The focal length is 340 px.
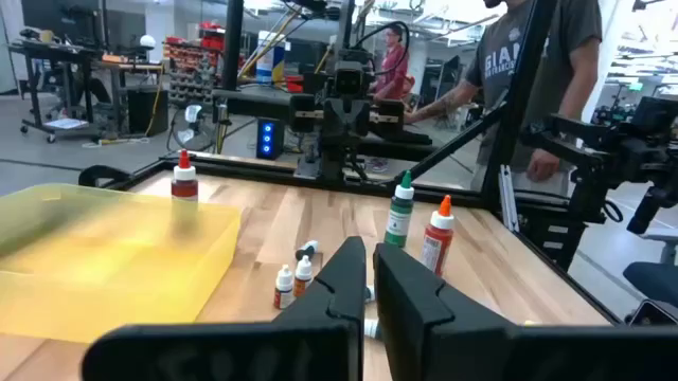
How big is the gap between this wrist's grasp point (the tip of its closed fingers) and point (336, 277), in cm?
3.6

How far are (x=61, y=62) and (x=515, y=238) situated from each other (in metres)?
4.263

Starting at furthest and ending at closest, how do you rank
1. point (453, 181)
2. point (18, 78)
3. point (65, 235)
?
point (18, 78)
point (453, 181)
point (65, 235)

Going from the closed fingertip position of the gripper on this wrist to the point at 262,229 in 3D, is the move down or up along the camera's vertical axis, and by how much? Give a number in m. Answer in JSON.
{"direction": "down", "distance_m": 0.029}

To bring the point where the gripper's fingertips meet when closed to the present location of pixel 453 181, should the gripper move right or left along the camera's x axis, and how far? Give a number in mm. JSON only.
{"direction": "right", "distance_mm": 239}

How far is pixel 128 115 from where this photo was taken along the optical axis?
11.391 feet

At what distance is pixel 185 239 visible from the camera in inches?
15.24

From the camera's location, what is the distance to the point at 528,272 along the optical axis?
0.468 metres

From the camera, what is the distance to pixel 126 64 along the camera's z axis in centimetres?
341.0

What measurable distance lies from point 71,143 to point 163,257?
3.219 m

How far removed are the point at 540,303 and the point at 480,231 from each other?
17.3 cm

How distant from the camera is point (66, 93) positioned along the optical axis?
337.1 centimetres

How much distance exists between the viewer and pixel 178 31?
3.721 meters

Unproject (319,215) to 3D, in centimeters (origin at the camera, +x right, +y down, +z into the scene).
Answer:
(-3.4, 3.3, 52.1)

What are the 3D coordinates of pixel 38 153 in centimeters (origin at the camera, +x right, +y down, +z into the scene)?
(-224.7, -29.6, 251.4)

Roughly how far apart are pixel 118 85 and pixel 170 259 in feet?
12.722

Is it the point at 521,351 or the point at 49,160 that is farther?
the point at 49,160

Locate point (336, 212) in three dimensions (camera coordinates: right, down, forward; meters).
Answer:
(-0.009, 0.029, 0.539)

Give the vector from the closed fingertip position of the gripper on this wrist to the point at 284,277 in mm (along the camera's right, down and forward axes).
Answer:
(-64, 60, 215)

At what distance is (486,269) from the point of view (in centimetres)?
46.3

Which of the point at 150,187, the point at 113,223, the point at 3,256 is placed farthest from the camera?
the point at 150,187

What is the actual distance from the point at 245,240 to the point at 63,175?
251.9 cm

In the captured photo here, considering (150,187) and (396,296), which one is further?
(150,187)

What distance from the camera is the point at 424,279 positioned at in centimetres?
7.6

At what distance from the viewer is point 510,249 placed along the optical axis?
52.2 cm

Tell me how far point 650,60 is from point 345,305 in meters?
4.170

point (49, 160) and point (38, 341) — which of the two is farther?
point (49, 160)
